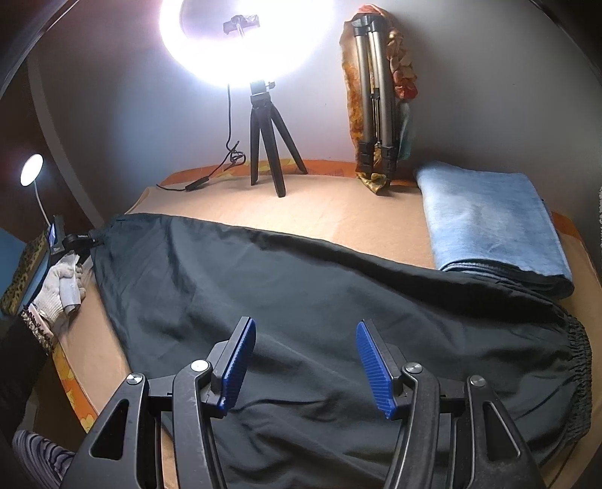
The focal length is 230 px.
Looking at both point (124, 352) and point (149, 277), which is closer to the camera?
point (124, 352)

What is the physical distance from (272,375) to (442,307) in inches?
6.55

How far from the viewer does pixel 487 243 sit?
19.8 centimetres

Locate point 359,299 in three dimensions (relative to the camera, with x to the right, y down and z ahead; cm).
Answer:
(5.6, 3.7, 22.1)

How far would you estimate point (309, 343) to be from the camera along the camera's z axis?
20.1 cm

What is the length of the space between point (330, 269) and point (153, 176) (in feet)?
2.50

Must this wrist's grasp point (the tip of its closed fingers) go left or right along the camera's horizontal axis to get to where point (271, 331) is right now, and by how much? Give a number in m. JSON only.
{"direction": "left", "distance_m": 0.032}

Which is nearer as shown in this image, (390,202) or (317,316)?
(317,316)

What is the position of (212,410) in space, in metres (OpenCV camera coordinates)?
(-0.030, 0.049, 0.060)

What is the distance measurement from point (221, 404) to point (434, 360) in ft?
0.56

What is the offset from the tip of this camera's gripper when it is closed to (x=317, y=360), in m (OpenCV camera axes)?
(0.012, 0.050, 0.059)

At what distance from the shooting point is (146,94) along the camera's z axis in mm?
408

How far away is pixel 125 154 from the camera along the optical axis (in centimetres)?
60.9

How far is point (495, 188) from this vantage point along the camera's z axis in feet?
0.86

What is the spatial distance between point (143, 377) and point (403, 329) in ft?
0.64

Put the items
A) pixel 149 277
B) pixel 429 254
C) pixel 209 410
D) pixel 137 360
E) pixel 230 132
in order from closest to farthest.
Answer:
pixel 209 410
pixel 137 360
pixel 429 254
pixel 149 277
pixel 230 132

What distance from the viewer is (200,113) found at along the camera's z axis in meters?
0.43

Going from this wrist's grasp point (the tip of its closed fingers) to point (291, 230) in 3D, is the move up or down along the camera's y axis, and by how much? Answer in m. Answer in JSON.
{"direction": "up", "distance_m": 0.080}

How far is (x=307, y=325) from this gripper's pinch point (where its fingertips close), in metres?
0.09

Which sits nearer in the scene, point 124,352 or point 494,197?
point 124,352

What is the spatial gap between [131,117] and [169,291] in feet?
2.18

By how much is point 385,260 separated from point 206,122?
51.6cm

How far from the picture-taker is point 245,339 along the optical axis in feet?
0.33

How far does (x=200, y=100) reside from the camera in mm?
399

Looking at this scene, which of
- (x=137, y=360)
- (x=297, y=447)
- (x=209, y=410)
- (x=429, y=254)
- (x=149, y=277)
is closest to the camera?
(x=209, y=410)

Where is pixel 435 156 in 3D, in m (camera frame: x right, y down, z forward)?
(0.249, -0.197, 0.349)

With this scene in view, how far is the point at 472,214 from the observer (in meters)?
0.23
